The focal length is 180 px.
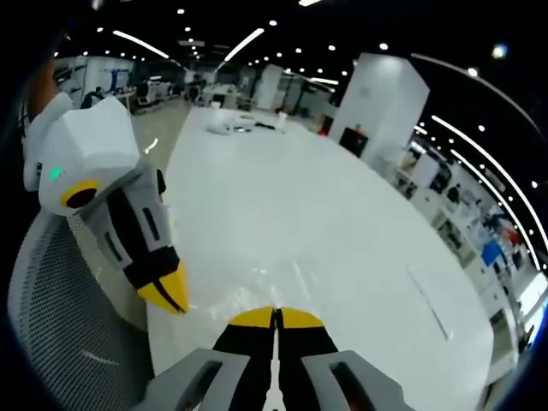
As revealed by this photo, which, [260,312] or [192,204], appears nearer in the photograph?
[260,312]

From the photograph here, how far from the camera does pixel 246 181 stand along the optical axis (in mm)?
446

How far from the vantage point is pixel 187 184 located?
0.371m

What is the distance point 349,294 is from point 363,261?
10.4 centimetres

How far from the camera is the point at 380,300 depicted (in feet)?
0.936

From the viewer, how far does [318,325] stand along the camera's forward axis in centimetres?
7.9

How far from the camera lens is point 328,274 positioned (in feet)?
1.002

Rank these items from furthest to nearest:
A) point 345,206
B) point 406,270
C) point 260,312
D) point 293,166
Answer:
point 293,166, point 345,206, point 406,270, point 260,312

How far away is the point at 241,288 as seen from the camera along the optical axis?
24.0cm

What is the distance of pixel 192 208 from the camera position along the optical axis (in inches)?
12.73

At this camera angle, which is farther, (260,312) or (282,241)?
(282,241)

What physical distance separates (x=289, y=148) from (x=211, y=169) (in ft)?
1.409

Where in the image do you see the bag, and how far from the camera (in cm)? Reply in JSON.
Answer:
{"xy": [238, 295], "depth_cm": 23.0}

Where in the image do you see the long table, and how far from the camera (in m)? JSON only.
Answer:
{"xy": [342, 223], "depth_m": 0.444}

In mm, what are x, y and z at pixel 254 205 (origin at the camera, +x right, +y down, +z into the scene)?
(-44, -22, 389)

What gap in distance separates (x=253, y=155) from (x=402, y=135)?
7.553ft

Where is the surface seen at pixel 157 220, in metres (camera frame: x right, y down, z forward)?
(-0.090, 0.004, 0.119)

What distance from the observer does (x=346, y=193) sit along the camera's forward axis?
1.937ft

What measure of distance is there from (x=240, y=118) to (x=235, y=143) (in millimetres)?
449
